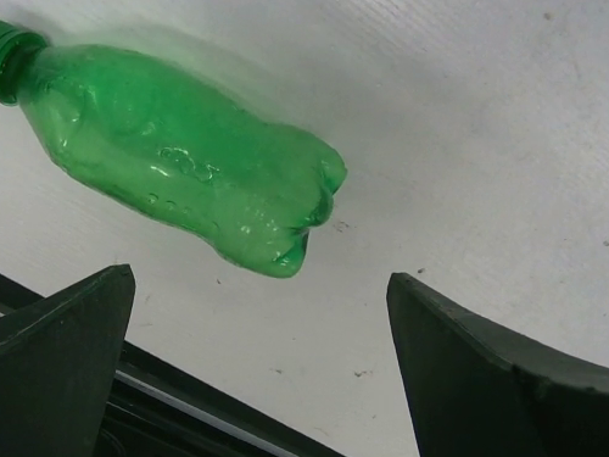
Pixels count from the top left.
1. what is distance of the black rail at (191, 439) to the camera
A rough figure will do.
32 cm
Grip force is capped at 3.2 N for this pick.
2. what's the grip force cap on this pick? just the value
3.2 N
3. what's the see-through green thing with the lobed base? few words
a plastic bottle
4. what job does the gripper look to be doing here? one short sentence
It looks like it is moving in to pick up a plastic bottle.
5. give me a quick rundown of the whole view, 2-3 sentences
A green plastic bottle lies on its side on a pale, slightly dirty surface, with its capped end at the upper left. Two dark gripper fingers come in from the bottom corners. A black rail-like edge runs diagonally across the lower left.
